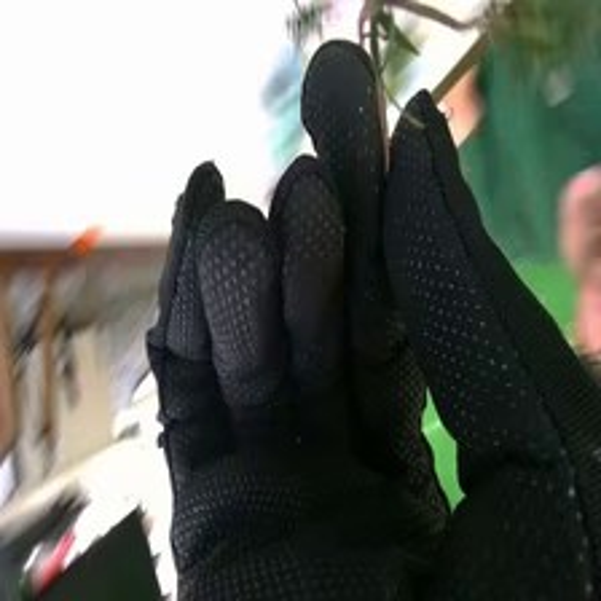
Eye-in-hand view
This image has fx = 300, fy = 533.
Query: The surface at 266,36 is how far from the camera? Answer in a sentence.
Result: The distance from the camera to the surface at 266,36 is 17.9cm.
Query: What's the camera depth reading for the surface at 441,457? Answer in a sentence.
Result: In camera coordinates, the surface at 441,457 has a depth of 134.2cm.
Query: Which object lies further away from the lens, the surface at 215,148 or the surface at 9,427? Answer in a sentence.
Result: From the camera's viewpoint, the farther of the surface at 215,148 and the surface at 9,427 is the surface at 9,427.
